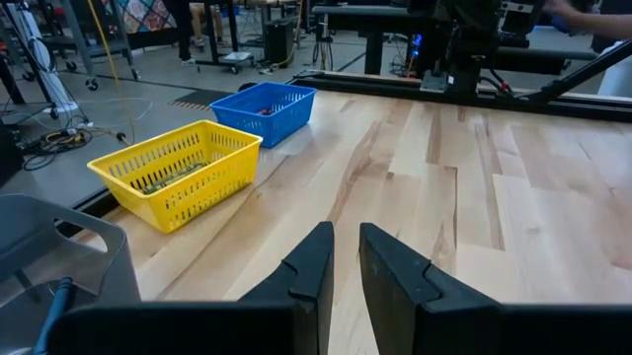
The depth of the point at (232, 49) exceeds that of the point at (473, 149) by 4.22 m.
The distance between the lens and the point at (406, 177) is 0.41 m.
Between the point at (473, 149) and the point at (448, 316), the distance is 0.49 m.
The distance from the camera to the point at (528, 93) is 0.62 m.
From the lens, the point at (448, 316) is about 0.05 m away.
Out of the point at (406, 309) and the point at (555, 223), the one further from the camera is the point at (555, 223).
